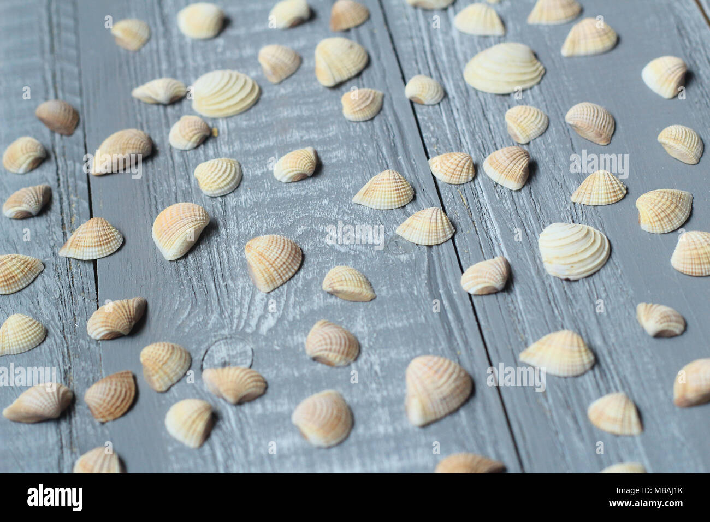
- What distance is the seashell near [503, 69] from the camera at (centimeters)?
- 40.3 cm
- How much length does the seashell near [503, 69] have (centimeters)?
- 3.5 cm
